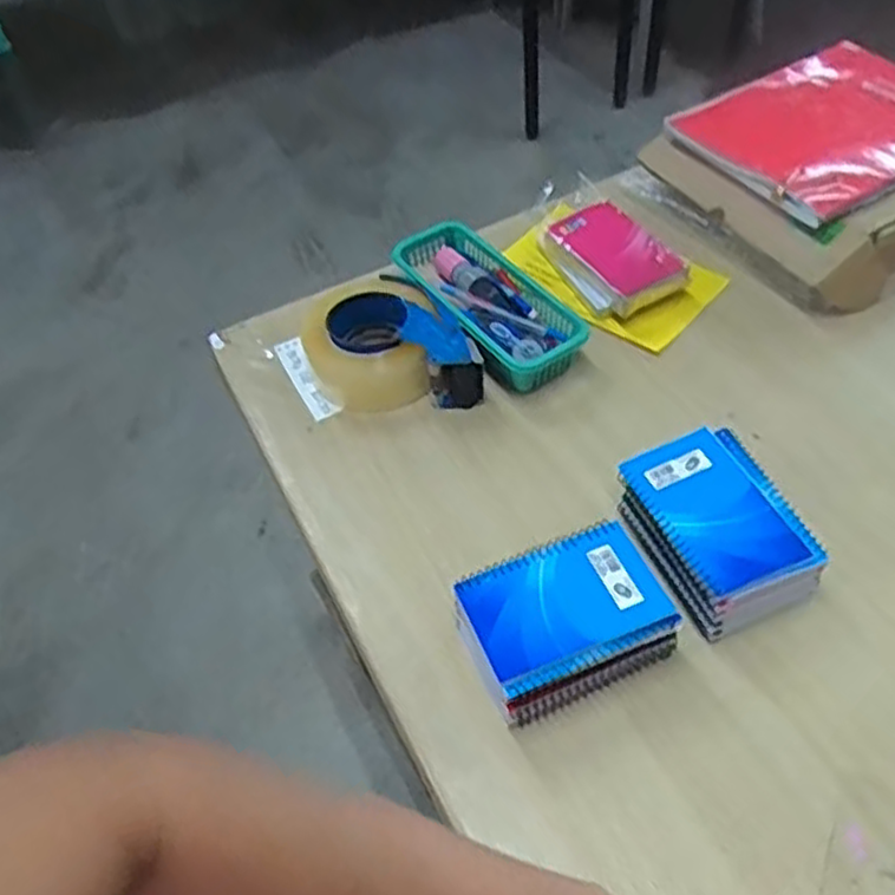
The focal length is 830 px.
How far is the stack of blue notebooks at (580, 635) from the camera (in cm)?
57.7
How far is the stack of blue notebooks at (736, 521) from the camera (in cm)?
61.2
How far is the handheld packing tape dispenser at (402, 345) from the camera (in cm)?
76.4
